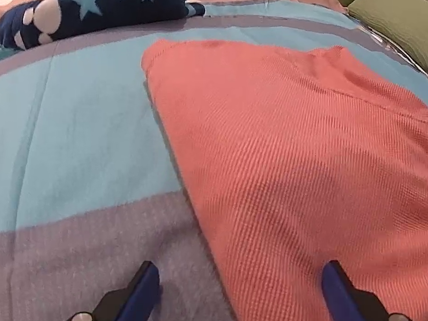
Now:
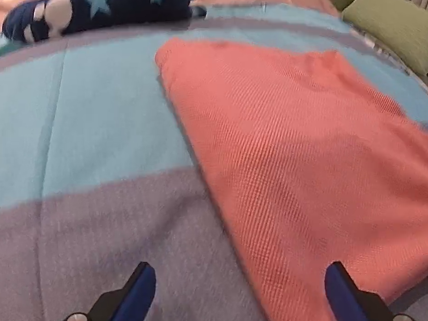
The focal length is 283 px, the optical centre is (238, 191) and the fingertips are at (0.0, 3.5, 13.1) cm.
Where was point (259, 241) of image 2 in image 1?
[254, 287]
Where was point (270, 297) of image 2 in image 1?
out of view
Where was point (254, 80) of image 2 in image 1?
[251, 86]
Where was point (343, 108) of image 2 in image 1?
[349, 112]
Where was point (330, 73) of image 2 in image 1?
[336, 71]
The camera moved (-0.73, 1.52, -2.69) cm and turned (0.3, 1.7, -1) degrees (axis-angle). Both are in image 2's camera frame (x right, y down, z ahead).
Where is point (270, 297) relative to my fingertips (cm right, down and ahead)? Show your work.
Same point in image 1: out of view, so can't triangulate
Estimated depth ≈ 12.0 cm
Right of the camera ≈ 1.4 cm
Down from the camera ≈ 4.8 cm
Offset = (right, down, depth) − fingertips = (1.4, 4.8, 12.0) − (0.0, 3.5, 13.1) = (1.4, 1.3, -1.1) cm
Between the fingers? yes
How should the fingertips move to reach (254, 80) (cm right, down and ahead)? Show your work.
Same point in image 1: (251, 86)
Lens distortion: small
Corrected for the turn = (251, 86) rotated by (-0.3, -1.7, 1) degrees = (244, 88)
Disparity in x = 244 − 254 = -10 px
Pixels from centre = 244 − 238 = 6 px
Depth = (focal length × move right − pixels from centre × move ahead) ÷ disparity = (283 × (-0.73) − 6 × (-2.69)) ÷ (-10) = (-206.59 − (-16.14)) ÷ (-10) = -190.45 ÷ (-10) = 19.0 cm
Right of the camera ≈ 1.1 cm
Down from the camera ≈ -7.9 cm
Offset = (right, down, depth) − fingertips = (1.1, -7.9, 19.0) − (0.0, 3.5, 13.1) = (1.1, -11.4, 5.9) cm
Between the fingers? no
